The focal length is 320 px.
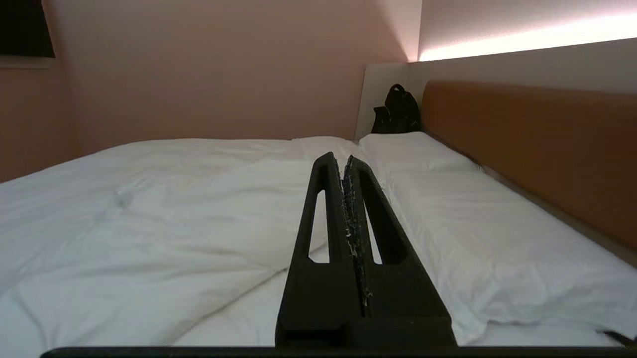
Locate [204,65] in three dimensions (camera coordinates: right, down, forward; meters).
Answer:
(-0.921, -0.905, 2.560)

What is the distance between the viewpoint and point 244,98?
2667 millimetres

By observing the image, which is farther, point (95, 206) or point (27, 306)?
point (95, 206)

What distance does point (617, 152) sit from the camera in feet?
2.374

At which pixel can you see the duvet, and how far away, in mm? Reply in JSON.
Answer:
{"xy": [199, 219], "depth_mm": 793}

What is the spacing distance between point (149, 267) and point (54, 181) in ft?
3.339

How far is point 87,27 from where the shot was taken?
7.948 ft

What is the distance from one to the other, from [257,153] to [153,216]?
978mm

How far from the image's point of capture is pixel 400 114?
2149 millimetres

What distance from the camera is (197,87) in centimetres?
261.9

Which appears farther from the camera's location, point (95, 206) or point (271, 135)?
point (271, 135)

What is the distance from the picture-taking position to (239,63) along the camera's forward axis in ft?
8.420

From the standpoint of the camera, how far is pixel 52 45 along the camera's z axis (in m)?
2.454

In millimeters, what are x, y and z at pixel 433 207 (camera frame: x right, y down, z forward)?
(327, 79, 927)

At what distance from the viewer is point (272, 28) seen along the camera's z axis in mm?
2479

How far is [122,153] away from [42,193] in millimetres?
602

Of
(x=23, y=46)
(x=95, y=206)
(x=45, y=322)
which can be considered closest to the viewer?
(x=45, y=322)

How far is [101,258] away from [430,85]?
182.1cm
